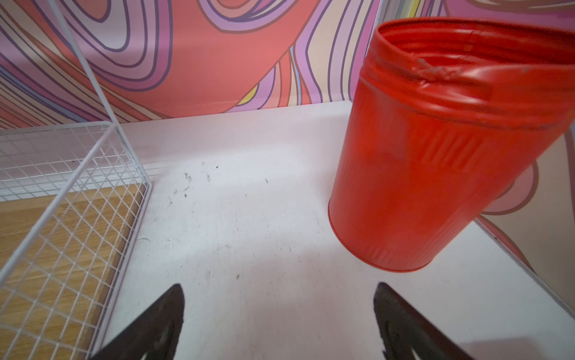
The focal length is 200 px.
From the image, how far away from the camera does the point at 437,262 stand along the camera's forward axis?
0.180 meters

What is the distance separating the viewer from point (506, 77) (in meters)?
0.077

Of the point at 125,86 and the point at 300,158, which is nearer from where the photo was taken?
the point at 300,158

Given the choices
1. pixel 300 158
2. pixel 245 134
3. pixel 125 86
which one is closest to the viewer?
pixel 300 158

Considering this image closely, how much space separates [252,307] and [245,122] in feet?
0.894

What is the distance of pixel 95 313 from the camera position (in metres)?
0.143

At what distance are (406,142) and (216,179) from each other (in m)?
0.205

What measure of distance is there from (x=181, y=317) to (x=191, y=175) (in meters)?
0.185

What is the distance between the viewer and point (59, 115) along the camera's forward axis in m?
0.362

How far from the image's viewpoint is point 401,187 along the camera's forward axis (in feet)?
0.398

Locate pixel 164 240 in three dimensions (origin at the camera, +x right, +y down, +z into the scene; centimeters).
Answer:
(-10.8, 5.4, 19.2)

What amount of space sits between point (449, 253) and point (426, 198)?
11.3 centimetres

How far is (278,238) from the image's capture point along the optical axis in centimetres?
19.5

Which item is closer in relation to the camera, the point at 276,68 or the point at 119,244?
the point at 119,244

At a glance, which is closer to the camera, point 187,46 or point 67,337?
point 67,337

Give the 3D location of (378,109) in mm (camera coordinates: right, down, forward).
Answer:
(55, -36, 111)

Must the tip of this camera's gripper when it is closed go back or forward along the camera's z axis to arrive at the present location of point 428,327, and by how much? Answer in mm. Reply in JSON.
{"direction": "back", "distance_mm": 29}

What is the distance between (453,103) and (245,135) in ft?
0.877

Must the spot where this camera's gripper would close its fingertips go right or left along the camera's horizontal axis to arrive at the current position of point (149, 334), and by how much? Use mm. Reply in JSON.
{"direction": "left", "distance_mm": 45}

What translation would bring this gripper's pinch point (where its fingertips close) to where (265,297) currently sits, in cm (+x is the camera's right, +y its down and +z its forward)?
(-1.0, 3.7, 6.5)

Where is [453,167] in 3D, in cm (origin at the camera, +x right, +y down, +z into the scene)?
(9.2, -0.6, 10.4)

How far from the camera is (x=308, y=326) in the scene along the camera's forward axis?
0.147 m

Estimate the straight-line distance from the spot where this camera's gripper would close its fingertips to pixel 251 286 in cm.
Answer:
8.0

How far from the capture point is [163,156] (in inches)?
11.01

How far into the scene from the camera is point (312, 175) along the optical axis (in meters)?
0.256

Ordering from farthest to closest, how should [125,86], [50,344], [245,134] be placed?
[125,86] > [245,134] > [50,344]

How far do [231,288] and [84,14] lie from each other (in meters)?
0.416
